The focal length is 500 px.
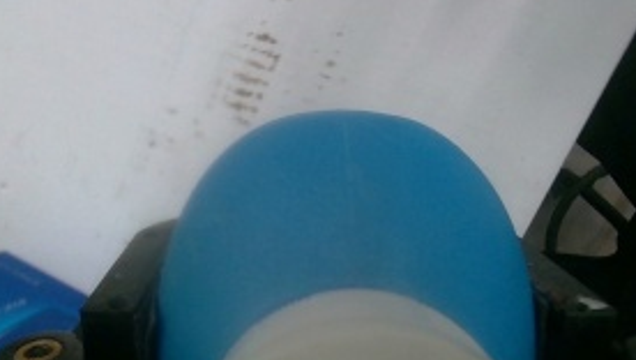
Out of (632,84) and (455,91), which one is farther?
(632,84)

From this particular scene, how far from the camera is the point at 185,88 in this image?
0.403 metres

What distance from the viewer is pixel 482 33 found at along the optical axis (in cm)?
38.1

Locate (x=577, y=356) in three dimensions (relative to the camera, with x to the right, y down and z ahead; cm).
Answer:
(3.7, 2.5, 7.3)

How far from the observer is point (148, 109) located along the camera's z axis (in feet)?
1.333

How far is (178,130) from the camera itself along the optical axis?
0.404 metres

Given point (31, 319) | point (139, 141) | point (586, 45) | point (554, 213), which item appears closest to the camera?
point (31, 319)

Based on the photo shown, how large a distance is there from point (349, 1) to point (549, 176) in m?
0.196

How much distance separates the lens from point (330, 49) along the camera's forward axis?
0.391 m

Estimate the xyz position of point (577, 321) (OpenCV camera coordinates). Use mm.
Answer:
(36, 20, 72)

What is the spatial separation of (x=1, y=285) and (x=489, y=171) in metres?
0.386

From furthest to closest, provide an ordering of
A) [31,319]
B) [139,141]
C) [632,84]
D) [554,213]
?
[554,213], [632,84], [139,141], [31,319]

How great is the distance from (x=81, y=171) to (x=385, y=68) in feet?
0.869

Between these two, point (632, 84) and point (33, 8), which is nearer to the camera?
point (33, 8)

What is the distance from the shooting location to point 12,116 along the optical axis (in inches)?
16.49

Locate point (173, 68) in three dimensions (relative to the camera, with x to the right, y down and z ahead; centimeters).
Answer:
(-11.7, -9.0, 40.3)

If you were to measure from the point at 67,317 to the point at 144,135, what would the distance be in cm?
15.8

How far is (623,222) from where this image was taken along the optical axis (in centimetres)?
84.3

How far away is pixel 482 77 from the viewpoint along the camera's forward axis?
1.253 ft

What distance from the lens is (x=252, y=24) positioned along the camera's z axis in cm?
39.6

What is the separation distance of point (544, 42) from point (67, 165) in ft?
1.266
